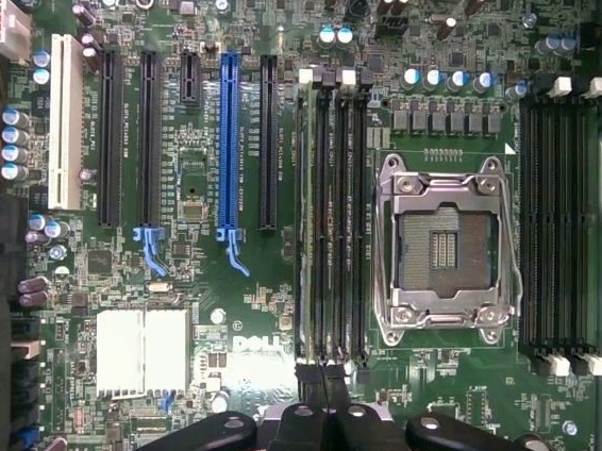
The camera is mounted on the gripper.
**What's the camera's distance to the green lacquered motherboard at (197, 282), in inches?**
Roughly 8.7 inches from the viewpoint.

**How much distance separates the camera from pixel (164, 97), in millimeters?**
The camera is 223 millimeters from pixel (164, 97).

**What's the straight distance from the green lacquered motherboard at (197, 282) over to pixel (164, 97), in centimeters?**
About 10.0 centimeters apart.

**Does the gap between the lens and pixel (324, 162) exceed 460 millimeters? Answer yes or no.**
no

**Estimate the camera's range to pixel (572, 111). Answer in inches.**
Approximately 9.2 inches.

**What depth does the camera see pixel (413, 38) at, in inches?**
It's 9.1 inches away.

